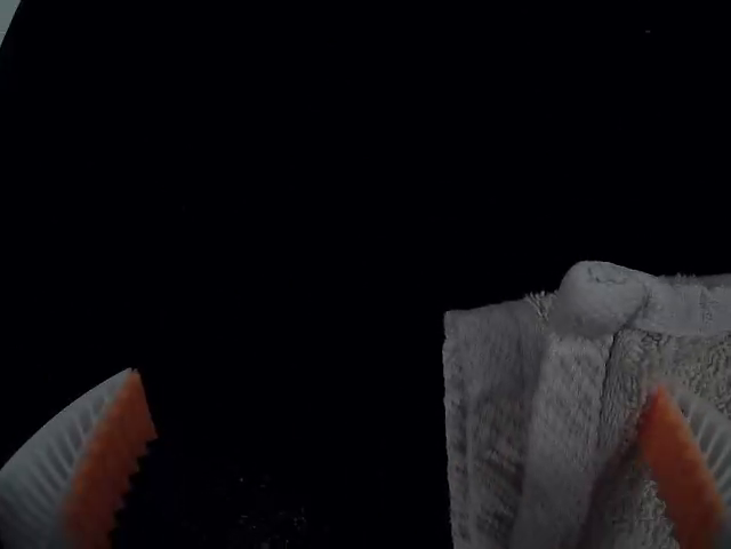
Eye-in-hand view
| range to the point at (56, 430) | 9.6 centimetres. |
| range to the point at (73, 430) | 9.7 centimetres. |
| range to the point at (530, 292) | 17.0 centimetres. |
| range to the point at (67, 429) | 9.7 centimetres. |
| est. distance the point at (56, 430) to the point at (73, 430) | 0.4 centimetres. |
| distance between the point at (67, 429) and the point at (530, 292) | 12.3 centimetres. |
